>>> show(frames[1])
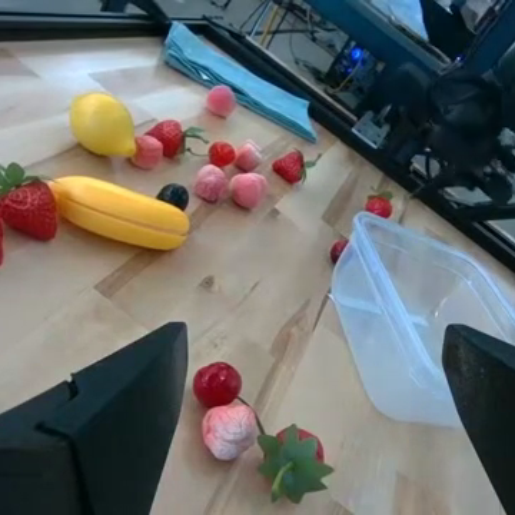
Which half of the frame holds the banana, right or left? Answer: left
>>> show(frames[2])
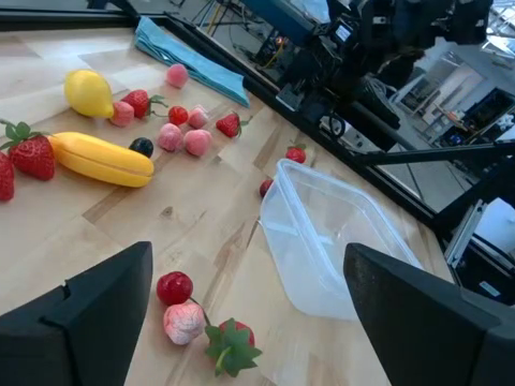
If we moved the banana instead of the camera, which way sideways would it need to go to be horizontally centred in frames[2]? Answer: right
